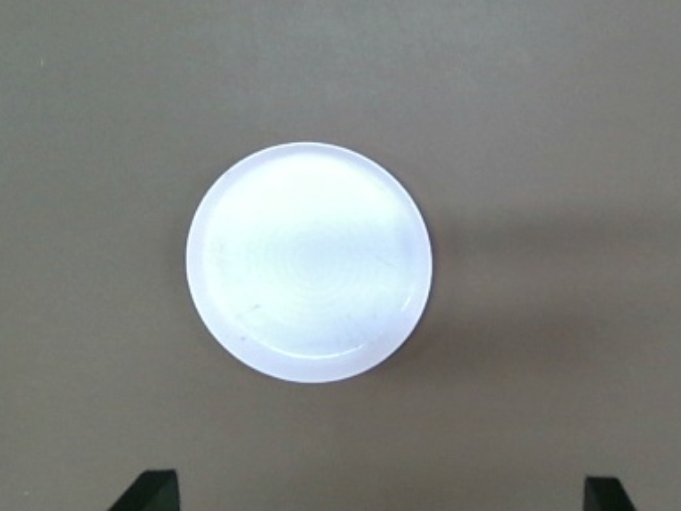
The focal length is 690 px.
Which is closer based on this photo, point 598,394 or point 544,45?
point 544,45

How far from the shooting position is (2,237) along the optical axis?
0.569 meters

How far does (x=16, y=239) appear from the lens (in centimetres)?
56.8

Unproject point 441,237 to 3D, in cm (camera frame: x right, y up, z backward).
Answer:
(7.9, 1.4, -52.7)

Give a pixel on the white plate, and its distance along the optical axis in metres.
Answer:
(312, 264), 0.539 metres

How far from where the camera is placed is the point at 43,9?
0.531m

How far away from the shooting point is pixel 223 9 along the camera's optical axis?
0.515 metres

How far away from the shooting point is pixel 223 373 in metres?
0.570

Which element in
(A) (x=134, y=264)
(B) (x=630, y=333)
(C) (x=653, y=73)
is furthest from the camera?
(A) (x=134, y=264)

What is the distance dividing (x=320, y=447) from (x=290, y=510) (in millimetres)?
62

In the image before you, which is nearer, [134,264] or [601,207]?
[601,207]

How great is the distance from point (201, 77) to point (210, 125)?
0.036 meters

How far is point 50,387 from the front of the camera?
1.934ft

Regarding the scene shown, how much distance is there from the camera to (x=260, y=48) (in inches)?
20.35

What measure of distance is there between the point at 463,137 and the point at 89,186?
28.7 centimetres

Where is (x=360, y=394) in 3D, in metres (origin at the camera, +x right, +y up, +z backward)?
(0.017, -0.111, -0.560)

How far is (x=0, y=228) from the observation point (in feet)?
1.863

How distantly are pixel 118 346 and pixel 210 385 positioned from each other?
0.079m
